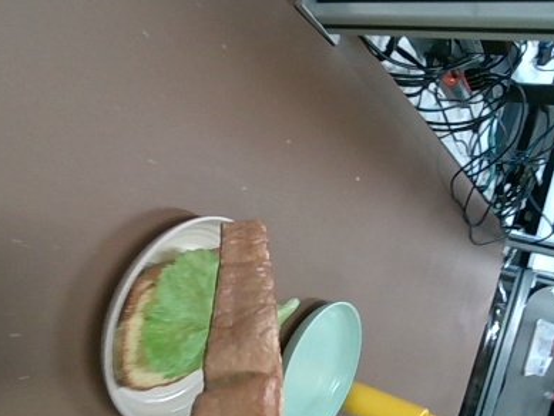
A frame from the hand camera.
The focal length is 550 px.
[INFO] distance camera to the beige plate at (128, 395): 46 cm
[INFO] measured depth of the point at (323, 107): 64 cm
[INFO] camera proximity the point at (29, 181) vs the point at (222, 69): the point at (29, 181)
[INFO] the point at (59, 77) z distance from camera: 37 cm
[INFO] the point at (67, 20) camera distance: 37 cm
